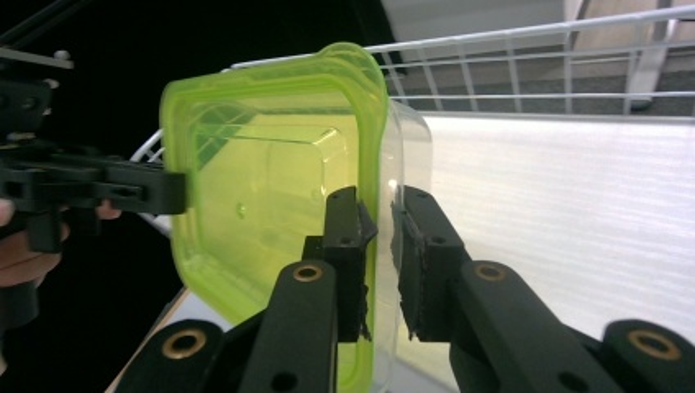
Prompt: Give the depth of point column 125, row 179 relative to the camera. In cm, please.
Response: around 19.1 centimetres

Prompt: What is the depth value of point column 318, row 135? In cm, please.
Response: around 16.9 centimetres

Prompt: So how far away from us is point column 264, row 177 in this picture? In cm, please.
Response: around 18.8 centimetres

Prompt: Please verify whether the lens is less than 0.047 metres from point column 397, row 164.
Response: no

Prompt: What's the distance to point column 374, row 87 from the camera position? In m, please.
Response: around 0.098 metres

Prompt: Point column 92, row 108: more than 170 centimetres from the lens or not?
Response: no

